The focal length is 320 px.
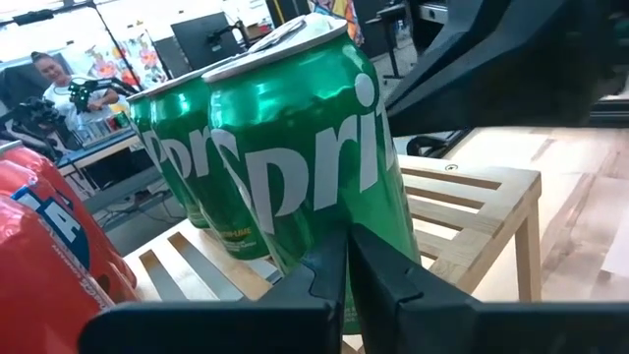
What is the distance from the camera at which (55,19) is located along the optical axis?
2.76 m

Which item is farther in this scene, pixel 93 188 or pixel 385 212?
pixel 93 188

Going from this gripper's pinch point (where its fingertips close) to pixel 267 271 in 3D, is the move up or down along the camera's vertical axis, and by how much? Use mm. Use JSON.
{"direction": "down", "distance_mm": 40}

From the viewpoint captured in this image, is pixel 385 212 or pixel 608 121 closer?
pixel 385 212

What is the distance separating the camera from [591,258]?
12.68 inches

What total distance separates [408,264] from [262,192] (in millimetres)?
56

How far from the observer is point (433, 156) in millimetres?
588

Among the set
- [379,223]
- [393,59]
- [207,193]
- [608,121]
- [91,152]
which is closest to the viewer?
[379,223]

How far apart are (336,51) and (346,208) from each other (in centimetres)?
5.1

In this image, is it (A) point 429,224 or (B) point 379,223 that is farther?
(A) point 429,224

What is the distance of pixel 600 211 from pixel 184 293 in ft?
1.48

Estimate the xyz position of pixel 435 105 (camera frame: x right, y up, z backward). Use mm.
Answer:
(49, 30, -130)

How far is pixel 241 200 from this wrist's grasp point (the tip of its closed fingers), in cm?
9.7

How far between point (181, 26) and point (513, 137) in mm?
2947

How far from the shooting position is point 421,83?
0.447 ft

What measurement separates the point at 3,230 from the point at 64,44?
12.372 feet

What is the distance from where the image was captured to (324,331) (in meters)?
0.04

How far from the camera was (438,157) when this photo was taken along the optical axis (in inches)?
23.36

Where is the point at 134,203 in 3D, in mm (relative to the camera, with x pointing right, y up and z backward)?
(-1580, -200, -2728)

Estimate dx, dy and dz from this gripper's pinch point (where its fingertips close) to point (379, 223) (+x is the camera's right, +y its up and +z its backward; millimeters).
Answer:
(13, 3, -8)

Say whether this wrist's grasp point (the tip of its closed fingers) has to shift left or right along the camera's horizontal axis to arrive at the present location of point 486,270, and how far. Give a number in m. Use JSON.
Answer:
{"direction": "right", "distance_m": 0.080}

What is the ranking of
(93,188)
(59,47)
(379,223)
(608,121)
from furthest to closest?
(59,47)
(93,188)
(608,121)
(379,223)

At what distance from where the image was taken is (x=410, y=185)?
0.24 m

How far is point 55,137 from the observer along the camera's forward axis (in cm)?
250.5

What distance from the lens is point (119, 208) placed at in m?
2.69

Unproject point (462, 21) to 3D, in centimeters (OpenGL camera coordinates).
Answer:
(6.5, 7.1, -14.1)

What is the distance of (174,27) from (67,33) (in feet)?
3.43
